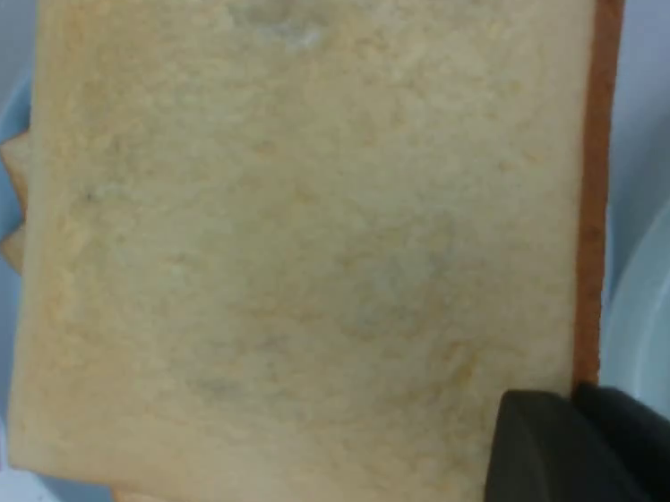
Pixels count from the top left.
[INFO] lens-to-pixel column 286, row 291 distance: 12.4 centimeters
[INFO] lens-to-pixel column 223, row 185 distance: 12.6 centimeters
[INFO] lens-to-pixel column 157, row 147 distance: 12.8 centimeters
[INFO] lens-to-pixel column 330, row 446 distance: 12.3 centimeters
